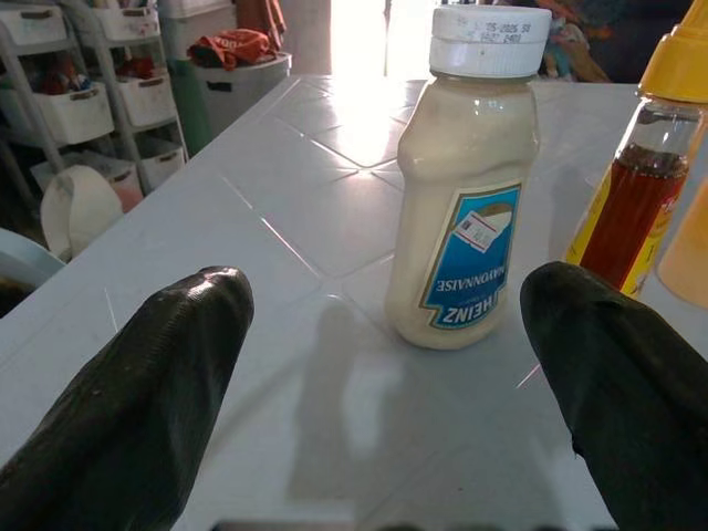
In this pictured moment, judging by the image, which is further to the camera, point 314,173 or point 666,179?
point 314,173

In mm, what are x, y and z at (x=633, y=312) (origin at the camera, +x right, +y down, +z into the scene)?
(43, 7, 70)

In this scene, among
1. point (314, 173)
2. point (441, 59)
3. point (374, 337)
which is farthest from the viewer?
point (314, 173)

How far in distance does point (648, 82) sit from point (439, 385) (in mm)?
153

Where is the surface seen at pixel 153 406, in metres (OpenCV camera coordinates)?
(-0.028, 0.019, 0.061)

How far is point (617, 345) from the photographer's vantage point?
6.8 centimetres

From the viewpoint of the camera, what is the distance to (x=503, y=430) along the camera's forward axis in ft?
0.590

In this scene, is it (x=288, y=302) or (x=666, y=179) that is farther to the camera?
(x=288, y=302)

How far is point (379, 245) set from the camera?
298mm

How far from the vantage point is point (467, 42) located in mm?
142

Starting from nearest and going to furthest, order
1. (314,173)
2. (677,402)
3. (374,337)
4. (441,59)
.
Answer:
(677,402)
(441,59)
(374,337)
(314,173)

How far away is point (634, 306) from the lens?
0.234ft

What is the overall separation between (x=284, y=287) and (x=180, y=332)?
191 mm

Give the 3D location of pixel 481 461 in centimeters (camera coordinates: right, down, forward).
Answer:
(4.7, 7.4, 16.9)

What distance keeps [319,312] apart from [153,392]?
18.0 cm

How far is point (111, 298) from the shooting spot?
0.829 ft

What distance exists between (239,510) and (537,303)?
12.6cm

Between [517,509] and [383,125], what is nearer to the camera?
[517,509]

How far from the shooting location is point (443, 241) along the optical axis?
17.3cm

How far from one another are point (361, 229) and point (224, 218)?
0.102 metres

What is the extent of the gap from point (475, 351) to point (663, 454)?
15.6 centimetres

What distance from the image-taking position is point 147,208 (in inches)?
13.62

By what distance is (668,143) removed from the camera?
18.1 cm
